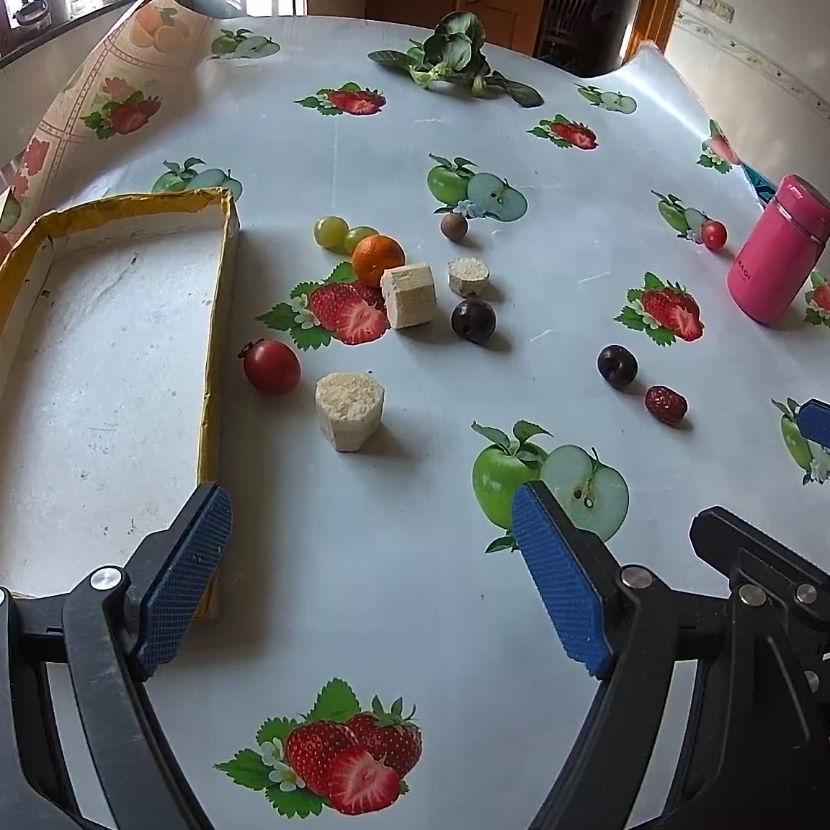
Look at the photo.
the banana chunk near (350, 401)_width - 3.2 cm.
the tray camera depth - 23.4 cm.
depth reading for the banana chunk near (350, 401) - 21.8 cm.
